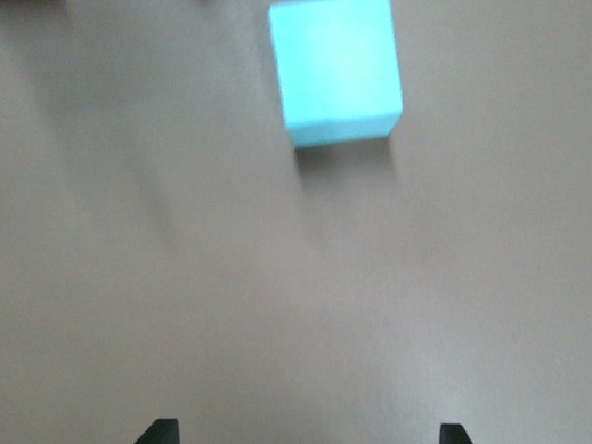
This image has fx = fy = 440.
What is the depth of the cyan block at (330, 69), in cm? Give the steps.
Actual span: about 6.0 cm
Opposite edges: (279, 76), (397, 61)
Span in pixels = sqrt((397 - 279)^2 + (76 - 61)^2) = 119 px
Distance = focal length * actual span / span in pixels = 440 * 6.0 / 119 = 22.2 cm
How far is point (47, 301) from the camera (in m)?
0.29
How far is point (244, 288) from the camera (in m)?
0.29
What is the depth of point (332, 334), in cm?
30.0
